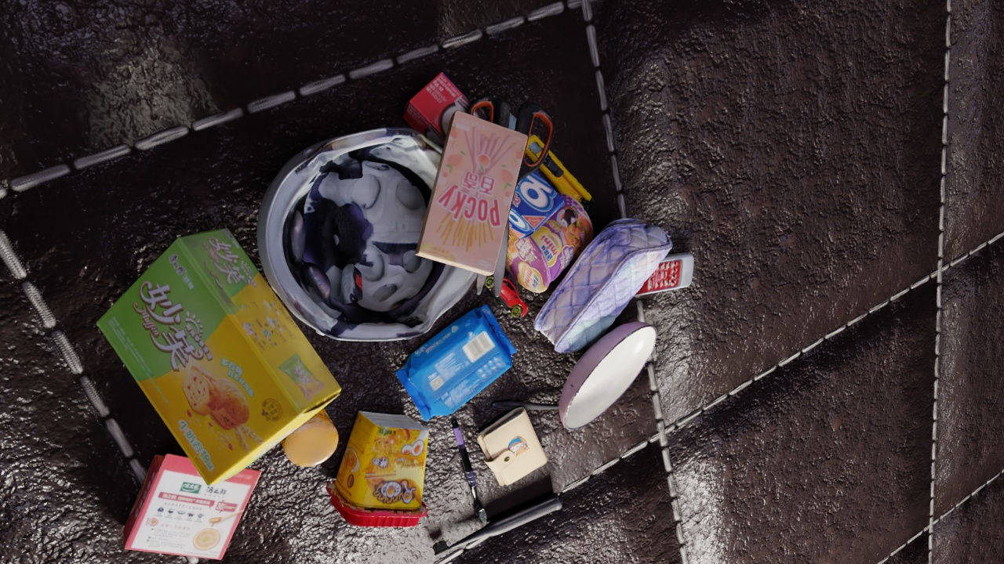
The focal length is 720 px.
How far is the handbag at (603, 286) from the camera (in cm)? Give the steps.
Endpoints: (658, 227), (555, 351)
Actual size ~ 21.6 cm
Size in pixels = sqrt((658 - 555)**2 + (351 - 227)**2) = 161 px
Depth = focal length * actual size / size in pixels = 720 * 21.6 / 161 = 96.6 cm
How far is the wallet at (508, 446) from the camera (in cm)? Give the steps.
Endpoints: (498, 419), (523, 477)
Actual size ~ 9.3 cm
Size in pixels = sqrt((523 - 498)**2 + (477 - 419)**2) = 63 px
Depth = focal length * actual size / size in pixels = 720 * 9.3 / 63 = 106.3 cm
